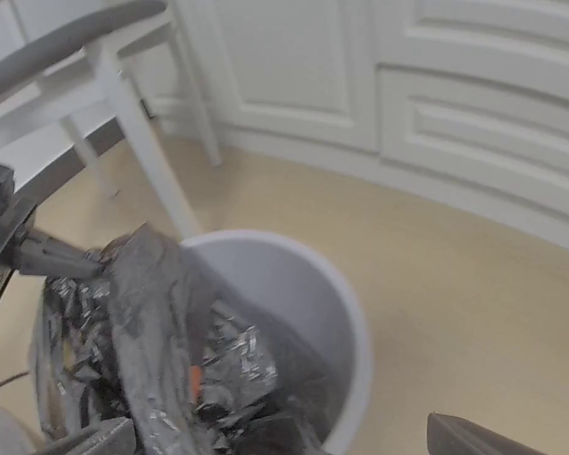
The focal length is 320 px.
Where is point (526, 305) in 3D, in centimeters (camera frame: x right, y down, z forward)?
(37.3, 11.0, 41.2)

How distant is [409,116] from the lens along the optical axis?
0.508 meters

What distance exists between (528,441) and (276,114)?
72.7cm

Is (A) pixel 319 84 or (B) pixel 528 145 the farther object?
(A) pixel 319 84

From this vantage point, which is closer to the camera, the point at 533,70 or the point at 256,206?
the point at 533,70

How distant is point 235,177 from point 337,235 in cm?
32.9

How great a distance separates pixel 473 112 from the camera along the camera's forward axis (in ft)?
1.424

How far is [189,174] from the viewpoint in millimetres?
848

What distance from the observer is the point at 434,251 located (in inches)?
20.48

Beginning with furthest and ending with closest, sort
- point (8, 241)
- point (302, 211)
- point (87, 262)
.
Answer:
point (302, 211) > point (87, 262) > point (8, 241)

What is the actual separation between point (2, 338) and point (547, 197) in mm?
1111

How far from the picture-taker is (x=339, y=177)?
0.707m

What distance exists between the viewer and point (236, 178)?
785 millimetres

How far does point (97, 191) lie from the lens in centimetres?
91.3

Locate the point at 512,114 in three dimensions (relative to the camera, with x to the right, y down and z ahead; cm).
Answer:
(32.5, -16.8, 39.4)

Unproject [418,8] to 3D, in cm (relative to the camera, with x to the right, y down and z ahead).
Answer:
(18.2, -30.1, 37.8)

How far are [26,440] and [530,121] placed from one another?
2.257 ft

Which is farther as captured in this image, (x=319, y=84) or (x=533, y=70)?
(x=319, y=84)

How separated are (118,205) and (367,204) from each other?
0.652 m

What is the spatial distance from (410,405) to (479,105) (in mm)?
430

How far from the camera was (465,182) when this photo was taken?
527mm

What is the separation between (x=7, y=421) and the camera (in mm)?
188

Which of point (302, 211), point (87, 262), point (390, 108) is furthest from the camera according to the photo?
point (302, 211)
